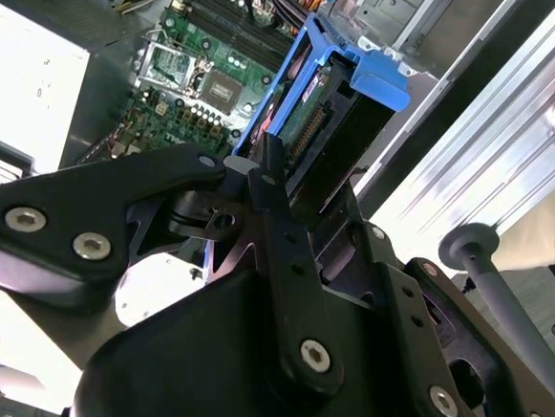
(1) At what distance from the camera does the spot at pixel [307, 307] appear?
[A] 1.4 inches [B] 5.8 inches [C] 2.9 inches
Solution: [C] 2.9 inches
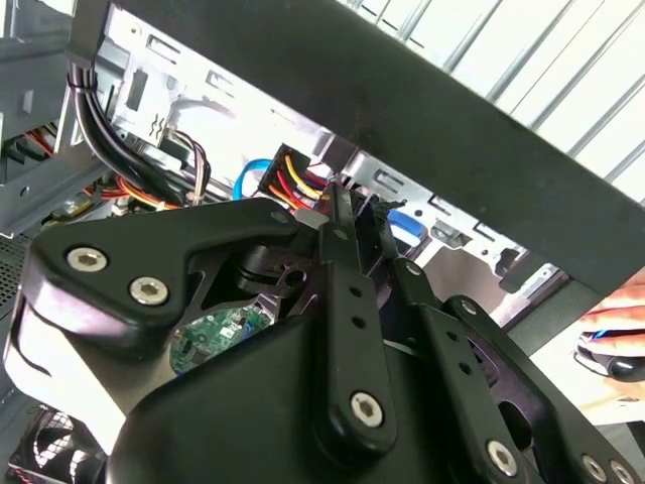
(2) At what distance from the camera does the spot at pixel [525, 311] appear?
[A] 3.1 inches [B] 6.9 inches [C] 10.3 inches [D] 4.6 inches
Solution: [B] 6.9 inches
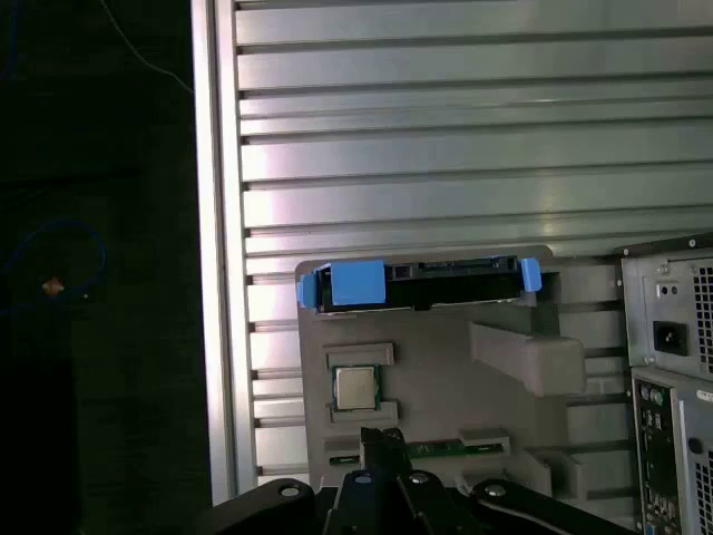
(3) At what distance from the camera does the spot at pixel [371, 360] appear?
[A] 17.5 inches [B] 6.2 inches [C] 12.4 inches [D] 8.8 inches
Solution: [C] 12.4 inches
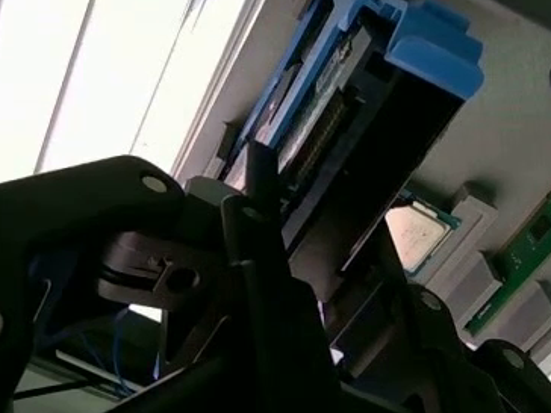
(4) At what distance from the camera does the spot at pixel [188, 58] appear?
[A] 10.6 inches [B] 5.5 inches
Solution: [A] 10.6 inches
